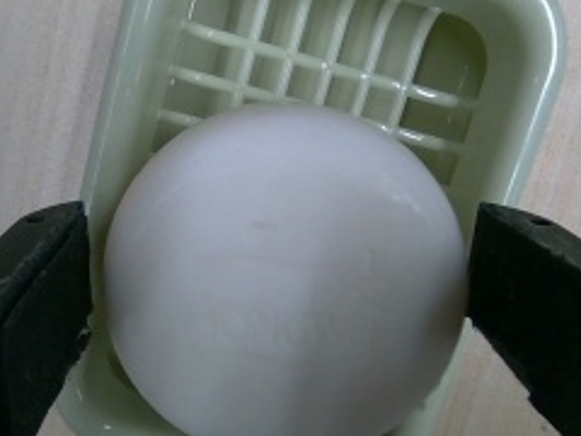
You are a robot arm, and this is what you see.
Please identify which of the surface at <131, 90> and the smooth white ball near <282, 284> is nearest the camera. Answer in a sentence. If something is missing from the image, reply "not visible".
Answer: Of the surface at <131, 90> and the smooth white ball near <282, 284>, the shallower in depth is the smooth white ball near <282, 284>.
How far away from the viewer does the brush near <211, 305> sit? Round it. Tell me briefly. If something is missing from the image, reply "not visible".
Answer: not visible
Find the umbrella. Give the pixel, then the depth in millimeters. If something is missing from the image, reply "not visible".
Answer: not visible
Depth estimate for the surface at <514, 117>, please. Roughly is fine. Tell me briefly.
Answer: The depth at the surface at <514, 117> is 105 mm.
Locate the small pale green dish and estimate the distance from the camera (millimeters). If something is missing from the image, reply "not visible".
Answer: <526, 44>, 103 mm
